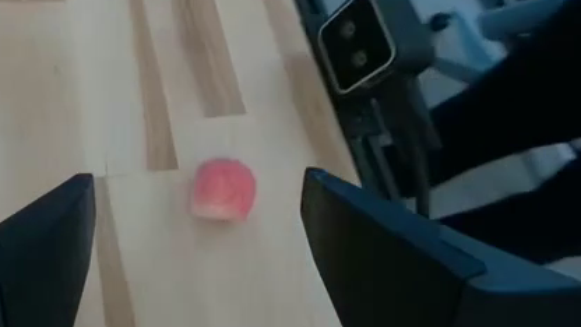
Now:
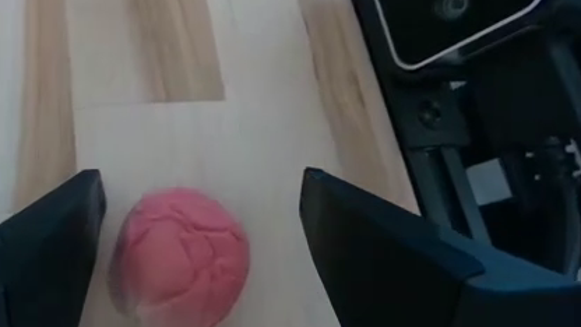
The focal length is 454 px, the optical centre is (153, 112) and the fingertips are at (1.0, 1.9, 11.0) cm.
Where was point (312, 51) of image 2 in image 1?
[290, 84]
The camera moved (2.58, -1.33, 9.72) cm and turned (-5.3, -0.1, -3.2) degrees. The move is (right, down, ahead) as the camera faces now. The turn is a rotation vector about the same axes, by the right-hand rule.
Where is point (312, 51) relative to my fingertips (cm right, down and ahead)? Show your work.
Match in image 1: (290, 84)
Lens distortion: small
With the camera's turn undone = (290, 84) rotated by (5.3, 0.1, 3.2) degrees = (295, 49)
Parallax in x = 295 − 312 = -17 px
Pixels from centre = 295 − 153 = 142 px
Depth = (focal length × move right − pixels from centre × move ahead) / parallax = (454 × 2.58 − 142 × 9.72) / (-17) = (1171.32 − 1380.24) / (-17) = -208.92 / (-17) = 12.3 cm
Right of the camera = (x − centre x) × depth / focal length = (312 − 153) × 12.3 / 454 = 4.3 cm
Down from the camera = (y − centre y) × depth / focal length = (51 − 112) × 12.3 / 454 = -1.7 cm
Offset = (right, down, depth) − fingertips = (4.3, -1.7, 12.3) − (1.0, 1.9, 11.0) = (3.3, -3.6, 1.3) cm
Between the fingers? no
